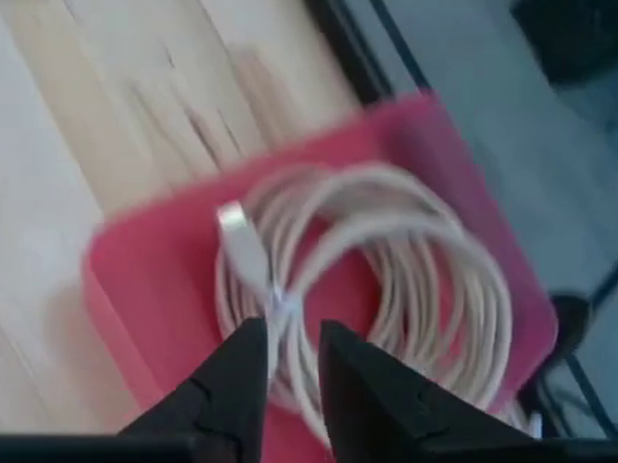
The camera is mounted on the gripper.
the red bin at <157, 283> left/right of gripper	left
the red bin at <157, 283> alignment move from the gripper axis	left 60 mm, down 49 mm
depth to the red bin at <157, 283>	262 mm
